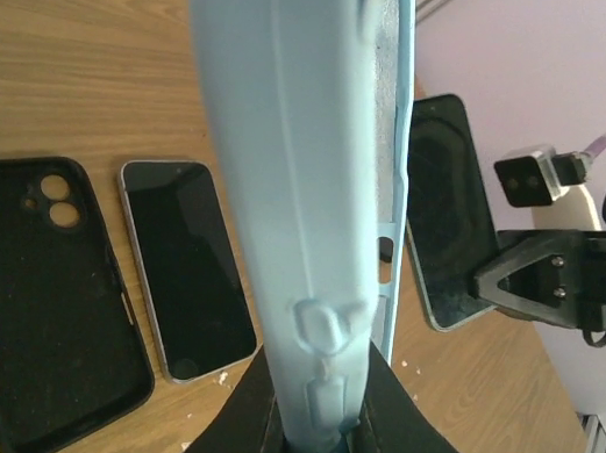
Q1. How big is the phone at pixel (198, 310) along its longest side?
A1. The actual length of the phone at pixel (198, 310) is close to 14.7 cm.

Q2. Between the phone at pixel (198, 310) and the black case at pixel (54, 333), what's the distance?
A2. Straight-line distance, the phone at pixel (198, 310) to the black case at pixel (54, 333): 8.6 cm.

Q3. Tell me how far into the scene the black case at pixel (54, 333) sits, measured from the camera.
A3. The black case at pixel (54, 333) lies at roughly 23.5 cm from the camera.

